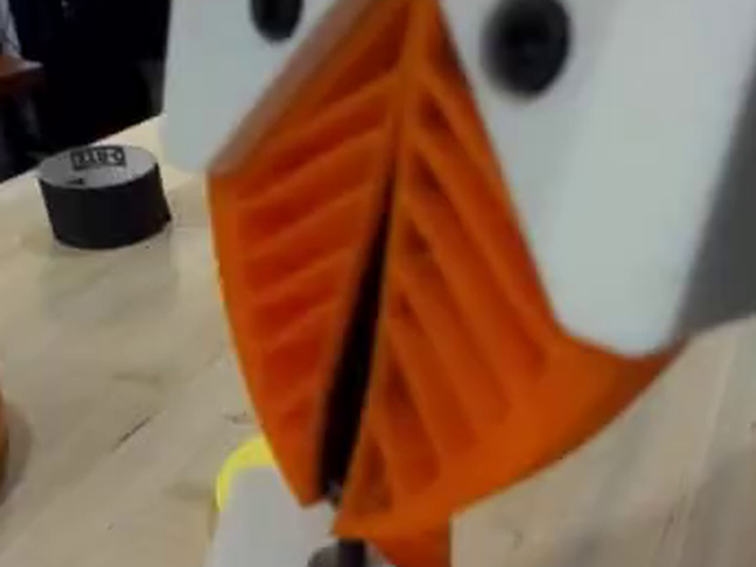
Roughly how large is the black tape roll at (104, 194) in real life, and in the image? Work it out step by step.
Real size ~ 8.3 cm
Opposite edges: (46, 210), (162, 181)
Apparent size = sqrt((162 - 46)**2 + (210 - 181)**2) = 120 px
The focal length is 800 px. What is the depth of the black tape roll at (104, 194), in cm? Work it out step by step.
Distance from the camera = focal length * real size / apparent size = 800 * 8.3 / 120 = 55.3 cm
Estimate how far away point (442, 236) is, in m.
0.117
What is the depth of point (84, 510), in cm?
38.0
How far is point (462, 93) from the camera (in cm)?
10.9
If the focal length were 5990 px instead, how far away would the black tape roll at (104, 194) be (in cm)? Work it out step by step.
Distance from the camera = focal length * real size / apparent size = 5990 * 8.3 / 120 = 414.3 cm
